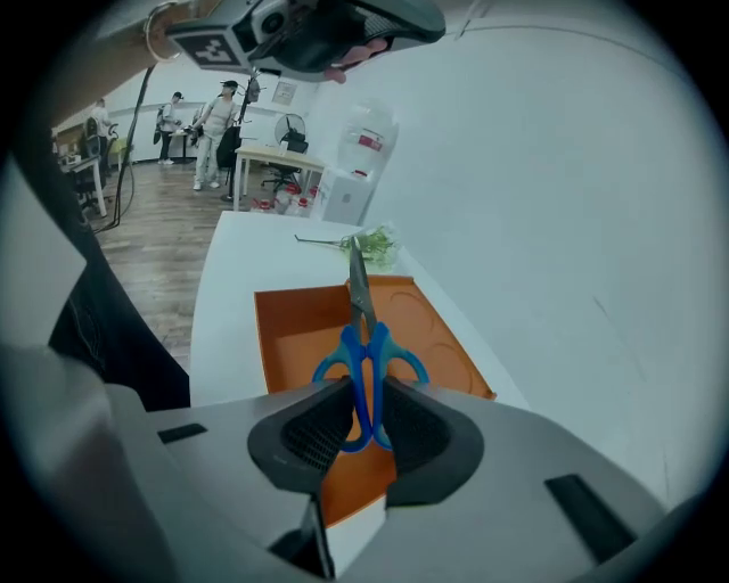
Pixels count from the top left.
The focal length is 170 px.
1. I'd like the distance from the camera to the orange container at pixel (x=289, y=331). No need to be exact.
The estimated depth of the orange container at pixel (x=289, y=331) from the camera is 24 cm.
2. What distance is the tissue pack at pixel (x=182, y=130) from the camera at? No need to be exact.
I can't spot any tissue pack.
